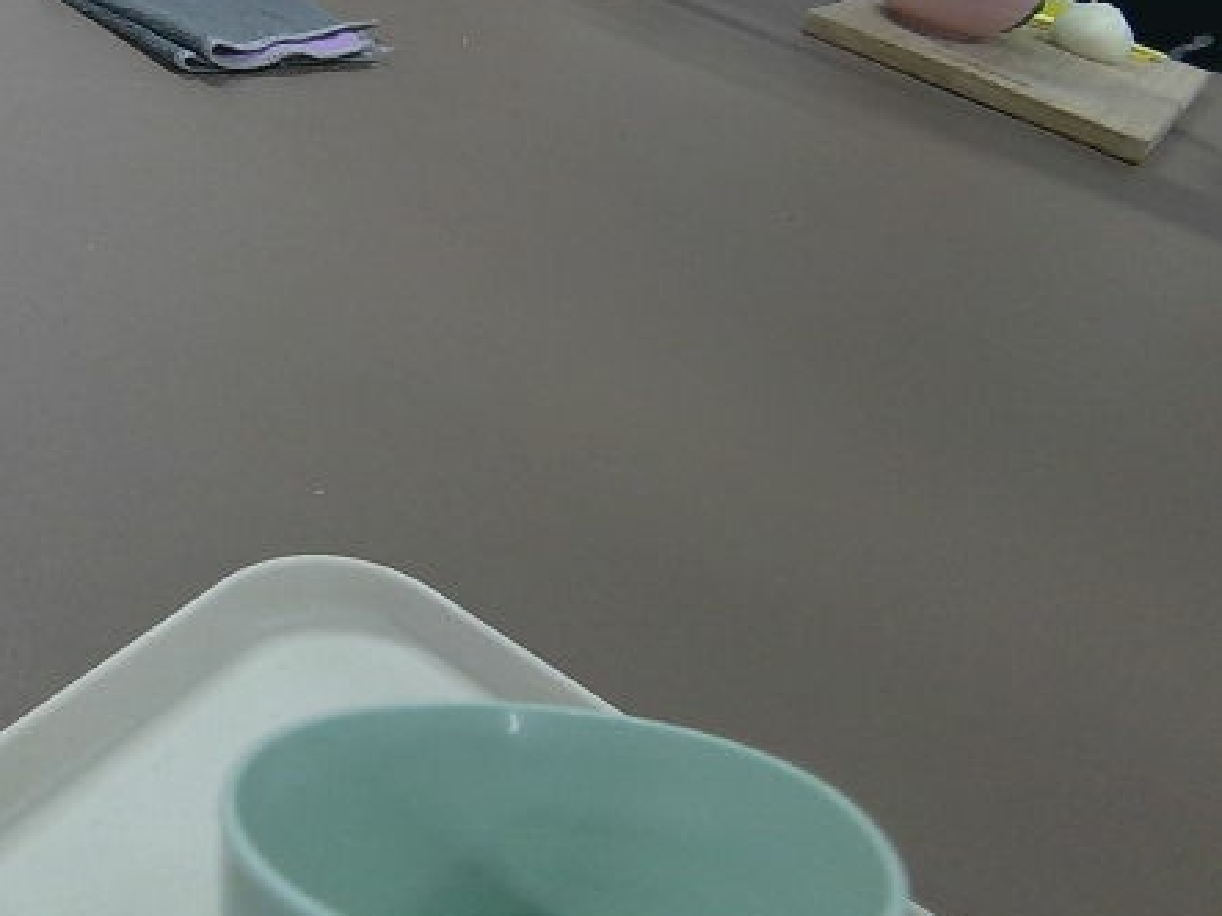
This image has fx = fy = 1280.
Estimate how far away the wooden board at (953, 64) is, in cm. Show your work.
True span ≈ 25.9 cm
Edges: (802, 28), (1175, 117)
Span in pixels = sqrt((1175 - 802)^2 + (117 - 28)^2) = 383 px
Distance from the camera = focal length * true span / span in pixels = 1280 * 25.9 / 383 = 86.6 cm
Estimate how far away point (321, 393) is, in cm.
37.2
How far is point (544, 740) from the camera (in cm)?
18.8
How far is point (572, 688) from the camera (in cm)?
27.2
